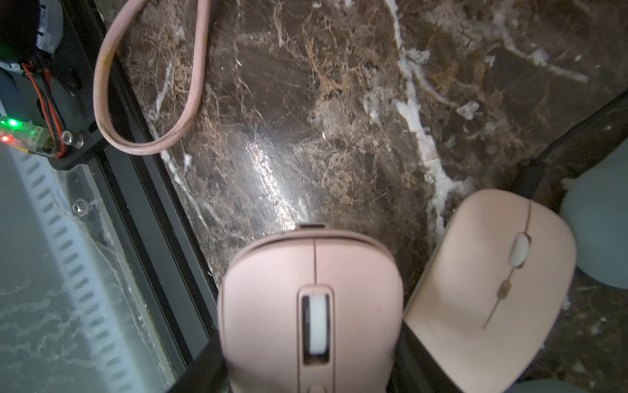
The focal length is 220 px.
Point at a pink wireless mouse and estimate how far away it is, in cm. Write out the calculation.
Position in the image: (310, 299)
Edges: (218, 308), (402, 308)
Size in the image = 402 - 218 = 184 px
Real size ≈ 6.0 cm
Depth = focal length * real size / size in the image = 220 * 6.0 / 184 = 7.2 cm
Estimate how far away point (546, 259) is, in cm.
9.9
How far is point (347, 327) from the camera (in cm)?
6.7
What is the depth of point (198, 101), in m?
0.15
